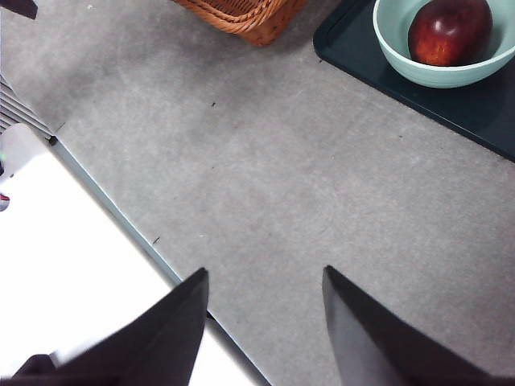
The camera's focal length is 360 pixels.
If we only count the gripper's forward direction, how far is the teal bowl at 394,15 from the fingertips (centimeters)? 25.2 centimeters
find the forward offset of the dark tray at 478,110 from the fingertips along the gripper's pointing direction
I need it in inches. 8.0 inches
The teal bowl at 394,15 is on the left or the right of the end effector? Right
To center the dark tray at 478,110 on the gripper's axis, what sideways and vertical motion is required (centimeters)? Right: 17.8 centimeters, then up: 2.6 centimeters
